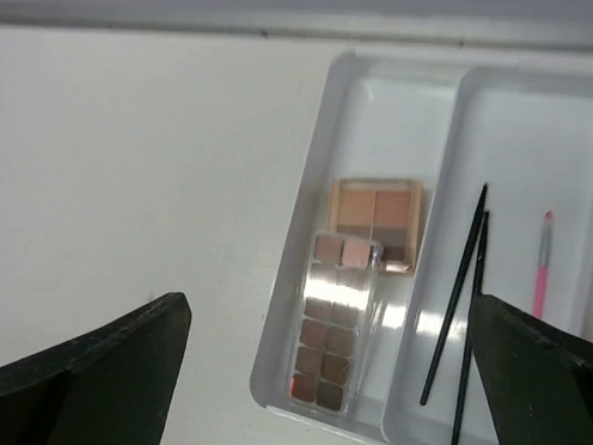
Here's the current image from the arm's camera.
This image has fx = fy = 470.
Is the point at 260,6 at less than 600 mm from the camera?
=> yes
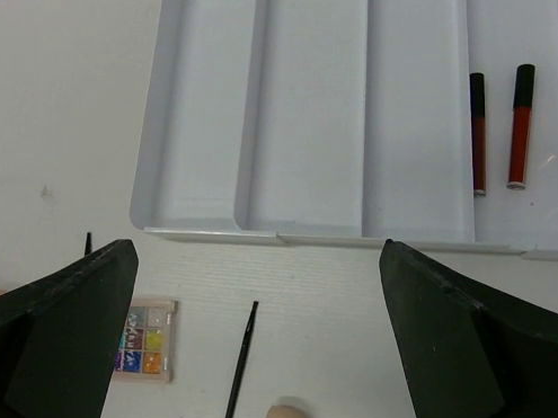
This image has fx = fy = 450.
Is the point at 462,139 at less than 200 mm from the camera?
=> no
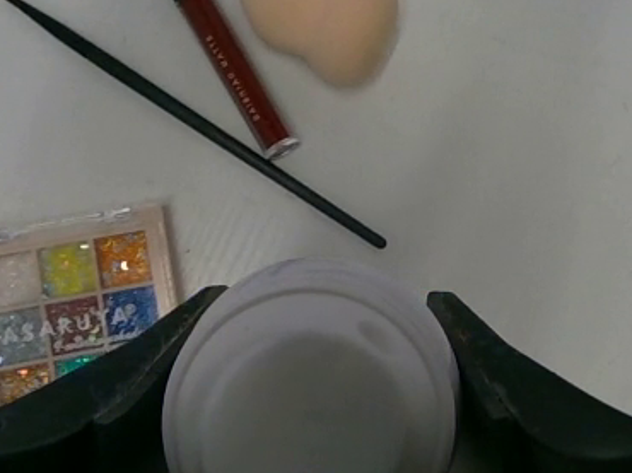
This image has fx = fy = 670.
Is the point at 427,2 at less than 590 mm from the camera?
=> yes
